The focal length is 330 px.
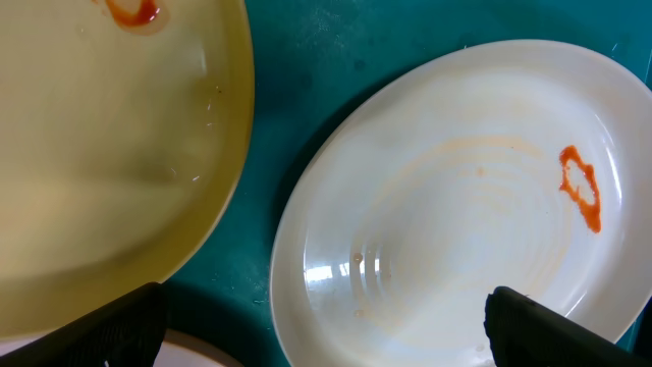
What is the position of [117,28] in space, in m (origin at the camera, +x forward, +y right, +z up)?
(0.103, -0.066, 0.049)

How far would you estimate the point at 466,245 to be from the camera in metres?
0.159

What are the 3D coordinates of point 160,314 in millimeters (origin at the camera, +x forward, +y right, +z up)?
(92, -47, -36)

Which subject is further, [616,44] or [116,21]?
[616,44]

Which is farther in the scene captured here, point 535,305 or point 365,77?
point 365,77

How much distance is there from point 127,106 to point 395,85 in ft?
0.311

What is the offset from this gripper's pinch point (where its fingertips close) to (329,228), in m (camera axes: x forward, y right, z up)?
(0.048, 0.002, 0.015)

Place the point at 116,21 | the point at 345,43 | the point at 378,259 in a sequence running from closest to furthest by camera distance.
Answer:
the point at 116,21 < the point at 345,43 < the point at 378,259

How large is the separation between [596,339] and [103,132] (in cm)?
14.8

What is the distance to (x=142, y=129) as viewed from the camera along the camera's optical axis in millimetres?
117

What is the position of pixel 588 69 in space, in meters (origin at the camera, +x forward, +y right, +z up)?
(0.130, 0.104, 0.045)

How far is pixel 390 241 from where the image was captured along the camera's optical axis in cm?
15.2

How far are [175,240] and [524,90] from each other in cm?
15.3

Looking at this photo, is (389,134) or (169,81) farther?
(389,134)

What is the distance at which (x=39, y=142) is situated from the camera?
0.365 ft

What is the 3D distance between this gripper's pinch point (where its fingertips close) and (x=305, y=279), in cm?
5.4

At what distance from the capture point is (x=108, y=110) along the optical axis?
112mm

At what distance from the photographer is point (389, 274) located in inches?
6.20

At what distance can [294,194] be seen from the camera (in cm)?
12.6

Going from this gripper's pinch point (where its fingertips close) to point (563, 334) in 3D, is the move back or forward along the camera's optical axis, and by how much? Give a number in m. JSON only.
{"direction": "back", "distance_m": 0.029}

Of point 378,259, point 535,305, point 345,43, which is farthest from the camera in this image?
point 378,259

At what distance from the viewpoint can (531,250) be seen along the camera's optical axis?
16.6cm

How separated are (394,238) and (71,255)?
0.438 ft

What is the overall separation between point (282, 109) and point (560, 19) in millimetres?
120

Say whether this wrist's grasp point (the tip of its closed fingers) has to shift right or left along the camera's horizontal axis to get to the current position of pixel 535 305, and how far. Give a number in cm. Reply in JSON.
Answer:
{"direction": "right", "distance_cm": 5.1}

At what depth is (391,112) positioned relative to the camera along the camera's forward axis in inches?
5.10

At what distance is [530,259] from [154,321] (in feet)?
0.560
